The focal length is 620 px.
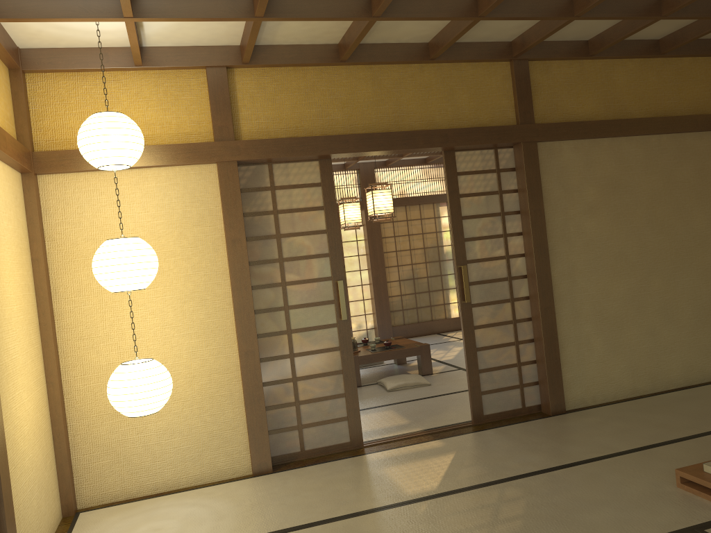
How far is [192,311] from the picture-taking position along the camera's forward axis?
4.31 m

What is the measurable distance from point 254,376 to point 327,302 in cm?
79

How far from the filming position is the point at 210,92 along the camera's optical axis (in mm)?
4311

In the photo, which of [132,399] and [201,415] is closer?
[132,399]

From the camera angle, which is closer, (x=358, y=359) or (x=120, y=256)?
(x=120, y=256)

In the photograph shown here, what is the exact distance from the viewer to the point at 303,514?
11.7 ft

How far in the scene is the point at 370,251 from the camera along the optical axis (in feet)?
33.4

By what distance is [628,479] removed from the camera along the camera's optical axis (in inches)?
139

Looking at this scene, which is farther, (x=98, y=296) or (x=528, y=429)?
(x=528, y=429)

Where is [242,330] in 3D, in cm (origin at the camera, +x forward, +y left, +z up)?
(435, 80, -45)

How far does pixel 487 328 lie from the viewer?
506 centimetres

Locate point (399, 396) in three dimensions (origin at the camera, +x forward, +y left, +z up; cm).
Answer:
(621, -44, -131)

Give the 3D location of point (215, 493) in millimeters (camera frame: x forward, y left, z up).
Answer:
(4076, 926, -1501)

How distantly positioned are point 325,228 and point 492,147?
157 centimetres

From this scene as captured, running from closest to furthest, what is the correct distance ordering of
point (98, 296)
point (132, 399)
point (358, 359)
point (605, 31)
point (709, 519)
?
point (709, 519) < point (132, 399) < point (98, 296) < point (605, 31) < point (358, 359)

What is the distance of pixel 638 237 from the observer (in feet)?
17.5

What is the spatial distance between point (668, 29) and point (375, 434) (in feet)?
13.5

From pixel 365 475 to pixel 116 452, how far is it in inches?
66.5

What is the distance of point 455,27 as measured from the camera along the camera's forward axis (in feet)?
14.1

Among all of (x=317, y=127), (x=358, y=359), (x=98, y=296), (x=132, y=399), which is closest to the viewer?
(x=132, y=399)

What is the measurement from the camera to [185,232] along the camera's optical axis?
430 cm

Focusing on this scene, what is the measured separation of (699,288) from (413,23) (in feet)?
11.4

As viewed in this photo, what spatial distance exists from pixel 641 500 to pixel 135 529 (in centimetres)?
285
